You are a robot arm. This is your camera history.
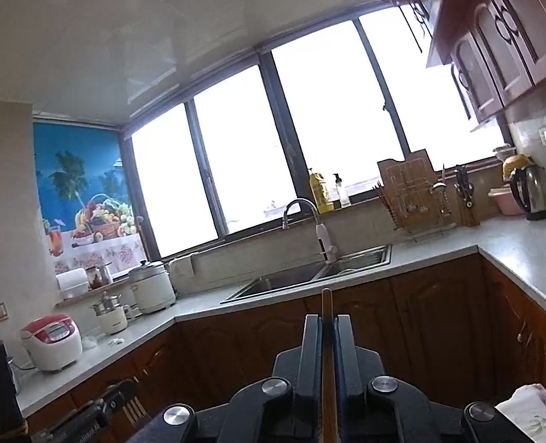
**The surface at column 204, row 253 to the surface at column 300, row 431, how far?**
roughly 2.07 metres

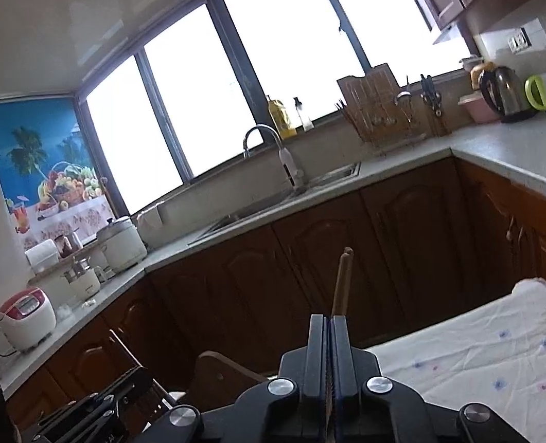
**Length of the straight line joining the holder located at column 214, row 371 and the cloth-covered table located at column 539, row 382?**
roughly 0.29 metres

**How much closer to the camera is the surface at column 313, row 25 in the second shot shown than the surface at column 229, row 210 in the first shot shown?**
0.59 metres

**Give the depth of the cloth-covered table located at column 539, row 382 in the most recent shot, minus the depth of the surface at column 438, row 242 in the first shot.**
-1.03 metres

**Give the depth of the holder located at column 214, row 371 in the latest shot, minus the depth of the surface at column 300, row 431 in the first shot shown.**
0.12 metres

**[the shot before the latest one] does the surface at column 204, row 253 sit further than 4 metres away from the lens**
no

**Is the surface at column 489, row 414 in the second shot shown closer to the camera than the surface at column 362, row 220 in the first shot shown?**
yes

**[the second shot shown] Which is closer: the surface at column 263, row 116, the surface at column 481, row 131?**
the surface at column 481, row 131

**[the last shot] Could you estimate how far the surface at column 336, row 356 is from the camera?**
roughly 0.09 metres

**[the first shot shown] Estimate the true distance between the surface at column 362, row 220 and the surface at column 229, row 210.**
roughly 0.94 metres

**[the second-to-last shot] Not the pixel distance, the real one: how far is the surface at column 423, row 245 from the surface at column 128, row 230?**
roughly 2.04 metres

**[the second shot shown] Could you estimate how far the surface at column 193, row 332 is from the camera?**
roughly 1.50 metres

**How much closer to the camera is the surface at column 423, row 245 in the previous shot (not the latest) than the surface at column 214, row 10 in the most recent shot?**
0.42 metres

